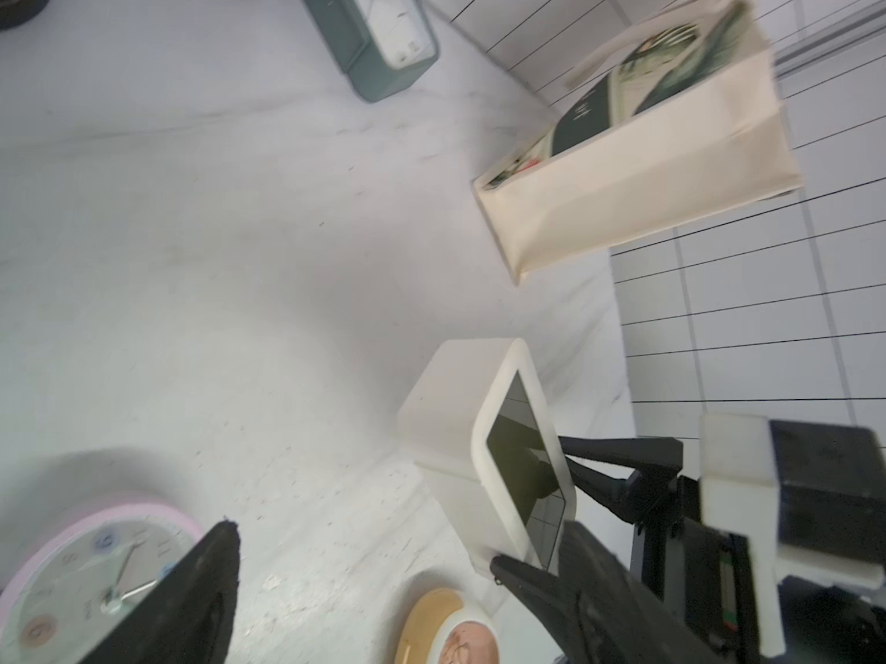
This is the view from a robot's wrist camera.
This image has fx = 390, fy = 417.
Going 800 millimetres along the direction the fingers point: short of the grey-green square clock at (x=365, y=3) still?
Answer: No
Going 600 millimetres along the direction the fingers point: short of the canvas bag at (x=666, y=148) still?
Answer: No
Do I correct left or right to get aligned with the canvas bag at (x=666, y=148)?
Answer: From what I can see, right.
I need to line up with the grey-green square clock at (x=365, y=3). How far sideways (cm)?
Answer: Just about 2.1 centimetres left.
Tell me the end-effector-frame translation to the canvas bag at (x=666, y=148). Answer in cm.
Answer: Move the gripper 25.4 centimetres right, 5.6 centimetres up and 32.5 centimetres forward.
